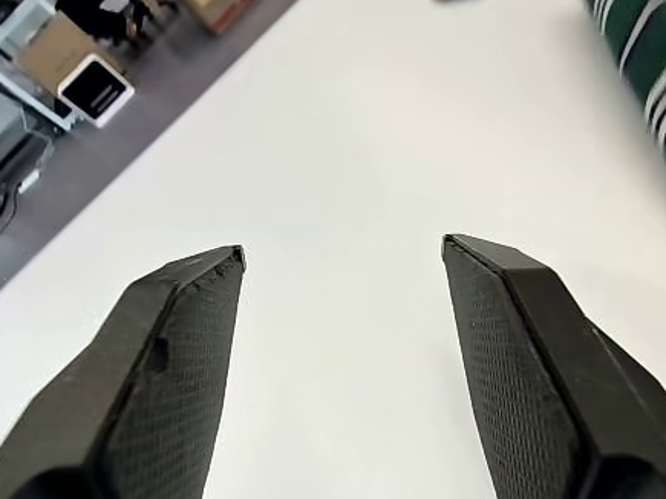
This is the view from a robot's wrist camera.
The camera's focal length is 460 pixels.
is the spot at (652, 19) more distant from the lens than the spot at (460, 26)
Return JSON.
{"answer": false}
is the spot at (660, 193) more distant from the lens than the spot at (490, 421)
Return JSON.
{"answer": true}
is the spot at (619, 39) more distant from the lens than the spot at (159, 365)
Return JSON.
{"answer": true}
